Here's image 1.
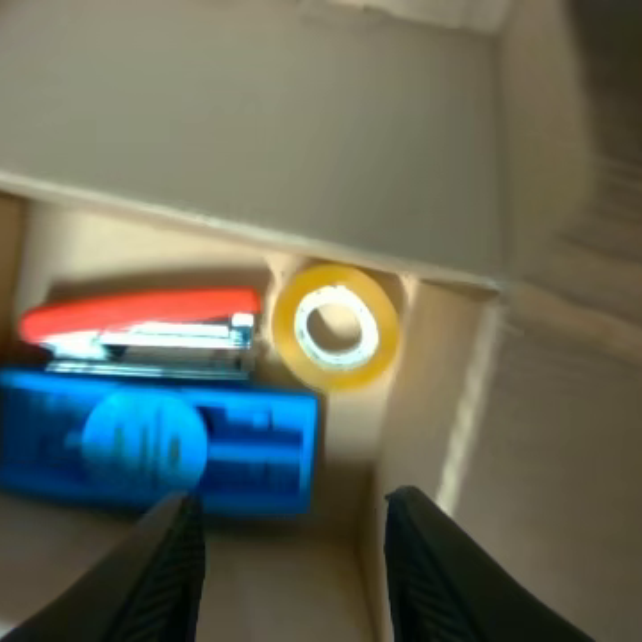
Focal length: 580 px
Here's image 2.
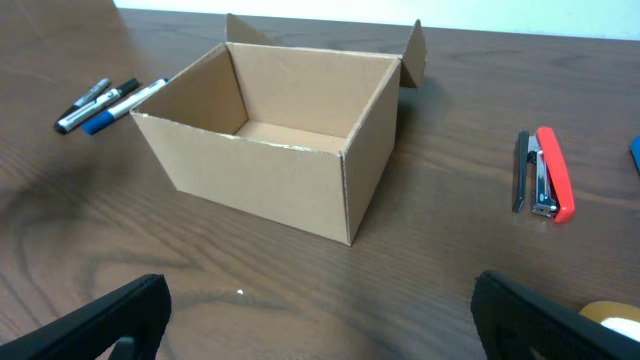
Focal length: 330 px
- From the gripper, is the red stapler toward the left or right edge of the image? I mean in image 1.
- left
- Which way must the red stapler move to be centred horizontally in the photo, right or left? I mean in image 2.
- left
